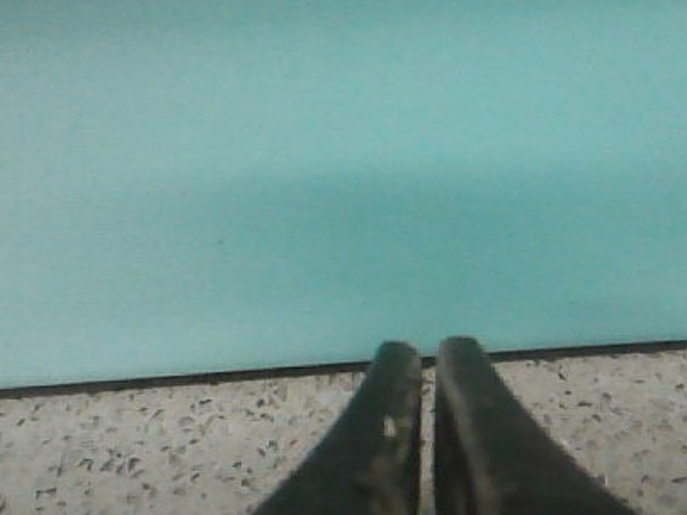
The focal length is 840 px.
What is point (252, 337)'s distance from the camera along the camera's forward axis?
0.560 ft

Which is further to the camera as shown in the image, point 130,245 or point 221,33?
point 130,245

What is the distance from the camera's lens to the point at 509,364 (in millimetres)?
179

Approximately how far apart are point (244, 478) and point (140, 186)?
0.059 m

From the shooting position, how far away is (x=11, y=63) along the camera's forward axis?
0.129m

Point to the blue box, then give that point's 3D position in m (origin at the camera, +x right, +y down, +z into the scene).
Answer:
(390,118), at (0.008, -0.023, 0.135)

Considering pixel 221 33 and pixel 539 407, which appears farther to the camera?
pixel 539 407

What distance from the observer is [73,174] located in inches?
5.63

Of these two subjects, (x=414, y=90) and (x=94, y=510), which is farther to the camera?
(x=94, y=510)

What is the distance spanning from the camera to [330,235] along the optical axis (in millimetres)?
152

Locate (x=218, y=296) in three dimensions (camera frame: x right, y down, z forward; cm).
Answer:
(-2.3, 0.7, 16.3)

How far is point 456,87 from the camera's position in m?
0.131

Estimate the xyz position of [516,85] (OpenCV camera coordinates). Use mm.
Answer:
(28, -27, 131)

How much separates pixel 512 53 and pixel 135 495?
106mm

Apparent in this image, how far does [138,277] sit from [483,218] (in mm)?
64

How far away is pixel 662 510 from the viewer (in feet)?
0.494

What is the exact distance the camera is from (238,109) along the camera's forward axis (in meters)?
0.134

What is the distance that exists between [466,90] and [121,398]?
100 millimetres
